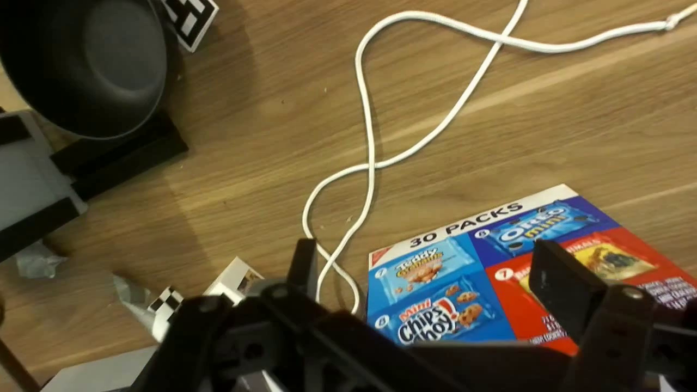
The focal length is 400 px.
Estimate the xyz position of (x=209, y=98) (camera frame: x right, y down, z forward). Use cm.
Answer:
(-15.6, -11.2, 44.6)

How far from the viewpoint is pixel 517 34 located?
1.296 feet

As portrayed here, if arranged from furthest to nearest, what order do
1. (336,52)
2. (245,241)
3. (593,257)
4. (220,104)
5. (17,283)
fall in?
1. (17,283)
2. (245,241)
3. (220,104)
4. (336,52)
5. (593,257)

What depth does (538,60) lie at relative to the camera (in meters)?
0.403

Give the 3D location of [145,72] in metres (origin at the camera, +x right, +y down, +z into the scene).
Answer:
(-0.222, -0.137, 0.434)

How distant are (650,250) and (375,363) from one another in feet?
1.050

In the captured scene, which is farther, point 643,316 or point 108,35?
point 108,35

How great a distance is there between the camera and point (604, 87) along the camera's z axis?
1.341 ft

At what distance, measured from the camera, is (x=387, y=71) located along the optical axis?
1.370 feet

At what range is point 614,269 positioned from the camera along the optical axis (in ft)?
1.003

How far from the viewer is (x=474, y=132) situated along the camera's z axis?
43.5 cm

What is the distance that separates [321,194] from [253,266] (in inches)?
5.57

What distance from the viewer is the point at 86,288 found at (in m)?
0.564

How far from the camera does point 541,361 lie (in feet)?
0.298

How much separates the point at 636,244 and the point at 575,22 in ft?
0.718

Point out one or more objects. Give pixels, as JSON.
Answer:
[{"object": "white rope", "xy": [371, 164]}]

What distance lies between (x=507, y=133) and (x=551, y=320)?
0.709 feet

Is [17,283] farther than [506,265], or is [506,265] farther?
[17,283]
